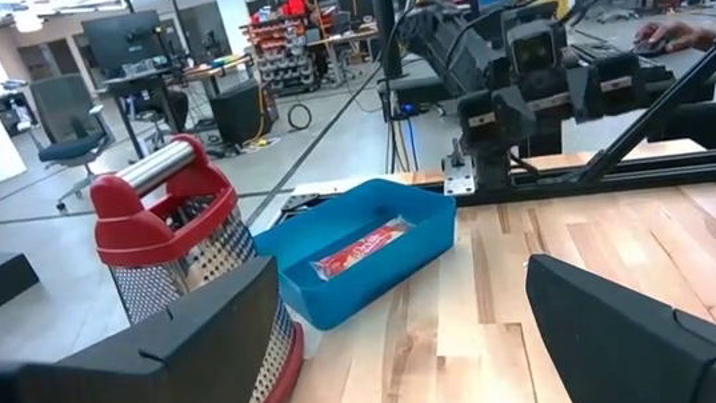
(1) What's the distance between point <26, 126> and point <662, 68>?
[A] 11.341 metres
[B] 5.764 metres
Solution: B
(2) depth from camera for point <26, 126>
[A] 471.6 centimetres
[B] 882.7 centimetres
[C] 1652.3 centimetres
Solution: A
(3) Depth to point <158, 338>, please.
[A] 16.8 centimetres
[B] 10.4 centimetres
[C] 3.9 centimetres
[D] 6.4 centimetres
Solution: D
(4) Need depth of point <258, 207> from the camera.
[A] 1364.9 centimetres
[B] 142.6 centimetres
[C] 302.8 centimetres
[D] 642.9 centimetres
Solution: C
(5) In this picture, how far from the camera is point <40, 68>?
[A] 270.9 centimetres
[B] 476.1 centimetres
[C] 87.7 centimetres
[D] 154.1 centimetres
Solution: B
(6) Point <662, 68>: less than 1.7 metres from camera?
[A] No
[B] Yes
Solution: B
